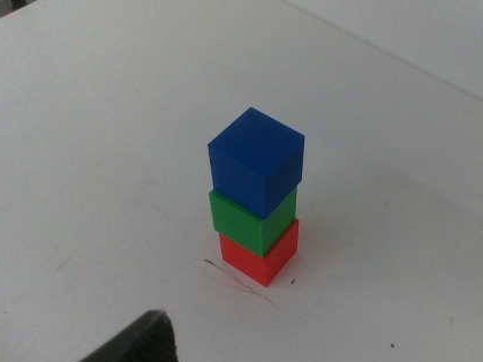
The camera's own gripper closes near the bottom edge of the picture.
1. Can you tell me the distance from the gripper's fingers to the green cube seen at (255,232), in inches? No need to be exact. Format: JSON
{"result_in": 12}
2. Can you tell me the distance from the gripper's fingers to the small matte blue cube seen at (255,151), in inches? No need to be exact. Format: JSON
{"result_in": 10}
